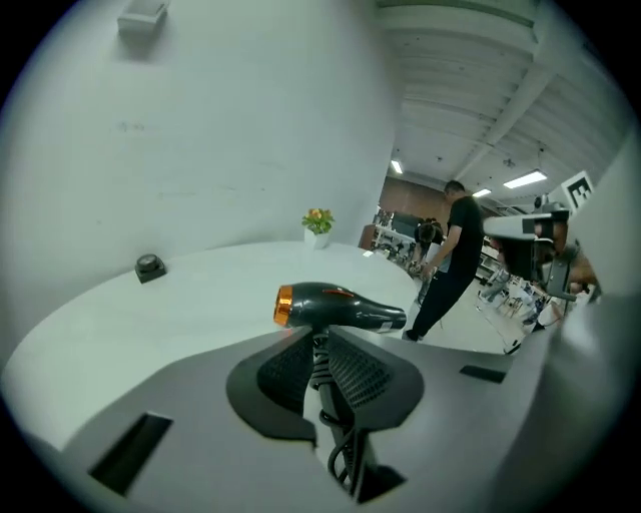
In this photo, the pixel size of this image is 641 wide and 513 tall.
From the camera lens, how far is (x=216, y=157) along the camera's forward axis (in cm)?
30.6

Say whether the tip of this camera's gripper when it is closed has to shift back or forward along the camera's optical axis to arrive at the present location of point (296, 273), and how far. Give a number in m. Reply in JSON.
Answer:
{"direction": "forward", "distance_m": 0.281}

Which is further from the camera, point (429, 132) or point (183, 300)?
point (429, 132)

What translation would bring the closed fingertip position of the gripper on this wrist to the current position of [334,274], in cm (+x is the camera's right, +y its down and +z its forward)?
(3.0, 0.1, 31.8)

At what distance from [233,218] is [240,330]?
343mm

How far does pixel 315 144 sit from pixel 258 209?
37.7 centimetres

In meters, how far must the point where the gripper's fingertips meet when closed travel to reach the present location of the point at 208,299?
0.26

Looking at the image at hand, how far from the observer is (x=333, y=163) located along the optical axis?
71.0 cm

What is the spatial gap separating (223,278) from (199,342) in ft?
0.53

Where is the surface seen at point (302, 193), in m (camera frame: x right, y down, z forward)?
(-0.077, -0.266, 0.628)

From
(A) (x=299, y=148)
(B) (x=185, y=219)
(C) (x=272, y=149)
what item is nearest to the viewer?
(B) (x=185, y=219)

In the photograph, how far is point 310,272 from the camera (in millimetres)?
411

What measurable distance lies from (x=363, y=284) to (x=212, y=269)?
1.287 ft

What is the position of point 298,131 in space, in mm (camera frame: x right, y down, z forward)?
(-80, -458, 466)

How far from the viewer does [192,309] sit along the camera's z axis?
0.703ft

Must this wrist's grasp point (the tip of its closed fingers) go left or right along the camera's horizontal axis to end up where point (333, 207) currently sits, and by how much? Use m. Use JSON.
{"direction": "right", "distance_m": 0.066}

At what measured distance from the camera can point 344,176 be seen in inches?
33.26

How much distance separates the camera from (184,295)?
0.23m

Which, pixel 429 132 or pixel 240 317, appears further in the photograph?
pixel 429 132

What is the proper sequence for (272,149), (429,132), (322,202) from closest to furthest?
(272,149)
(322,202)
(429,132)

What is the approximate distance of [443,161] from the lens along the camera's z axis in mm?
2929

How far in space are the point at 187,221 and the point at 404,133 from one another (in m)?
4.03

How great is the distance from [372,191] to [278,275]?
4.338 ft

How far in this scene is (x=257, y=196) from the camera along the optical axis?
0.46m

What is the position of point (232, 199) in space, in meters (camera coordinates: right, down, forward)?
(-0.259, -0.163, 0.396)

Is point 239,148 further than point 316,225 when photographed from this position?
No

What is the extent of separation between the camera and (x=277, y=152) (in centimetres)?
44.5
